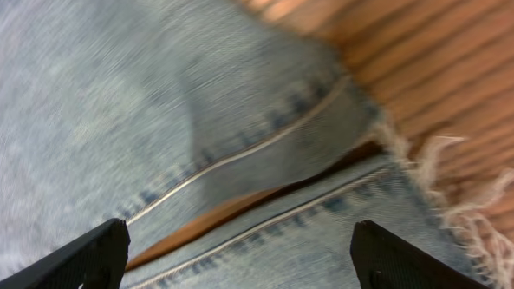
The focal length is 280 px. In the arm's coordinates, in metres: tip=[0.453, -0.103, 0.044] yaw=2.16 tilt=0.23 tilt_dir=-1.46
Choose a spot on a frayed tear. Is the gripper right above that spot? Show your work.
Frayed tear: pixel (493, 251)
Going straight down, the gripper lands at: (259, 169)
Offset right in the image ≈ 0.110 m
Offset up in the image ≈ -0.029 m
Image right, in the arm's axes = (cos(yaw), sin(yaw)) = (cos(2.16), sin(2.16)) = (-0.556, 0.831)
Image up, in the arm's axes = (-sin(yaw), cos(yaw)) = (-0.831, -0.556)
Move = offset right × image right + offset up × image up = 0.110 × (-0.556, 0.831) + (-0.029) × (-0.831, -0.556) = (-0.037, 0.108) m
Target = tip + move = (0.453, -0.103) + (-0.037, 0.108) = (0.416, 0.005) m
Length of the move = √((-0.037)² + 0.108²) = 0.114 m
Lined up (within 0.02 m)? 0.114 ≥ 0.02, so no
